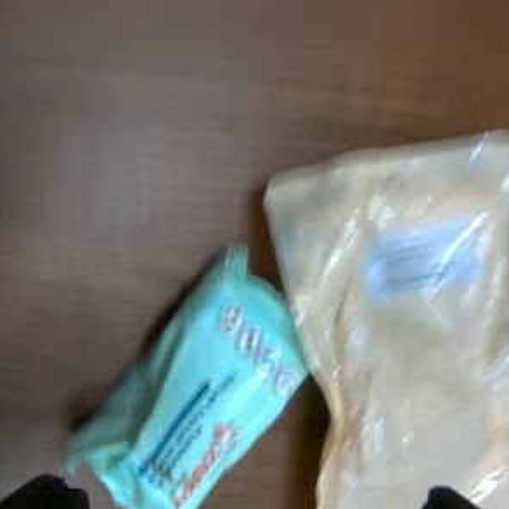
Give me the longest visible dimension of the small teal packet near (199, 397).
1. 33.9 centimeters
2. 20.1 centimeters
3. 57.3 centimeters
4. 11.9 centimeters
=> 4.
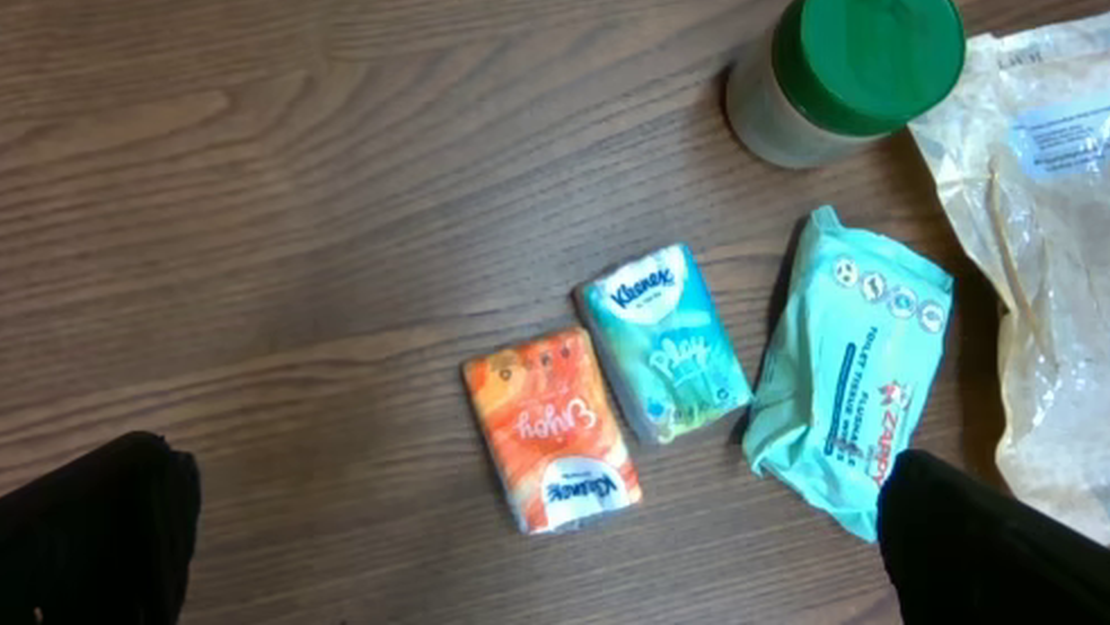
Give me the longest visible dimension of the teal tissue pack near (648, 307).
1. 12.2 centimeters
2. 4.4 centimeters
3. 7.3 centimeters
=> 3.
